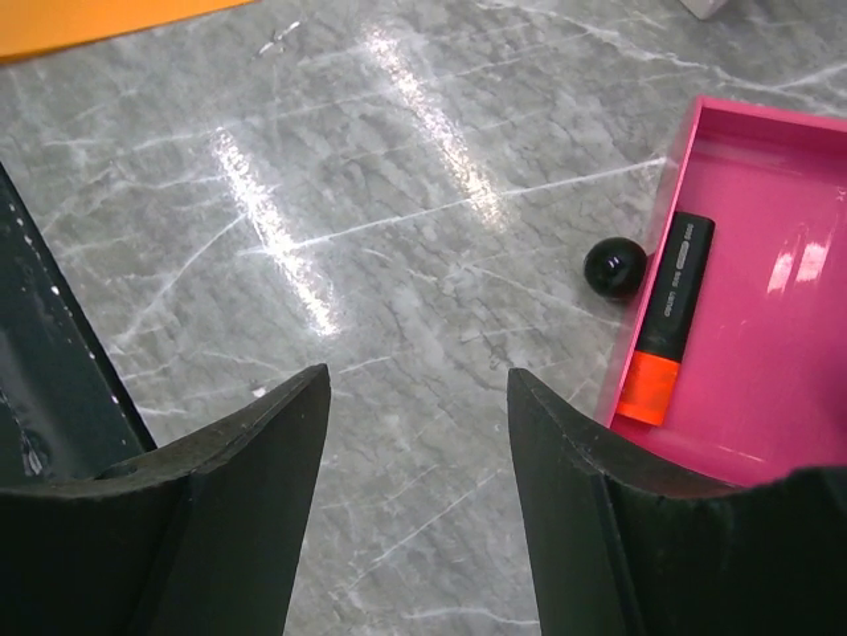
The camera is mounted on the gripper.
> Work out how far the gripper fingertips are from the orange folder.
36.7 centimeters
